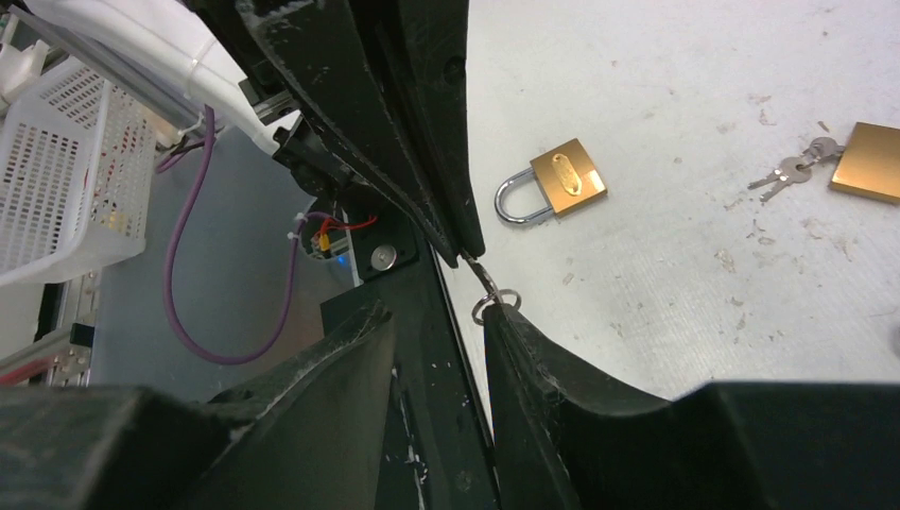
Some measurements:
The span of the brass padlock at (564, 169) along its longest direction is 10.1 cm.
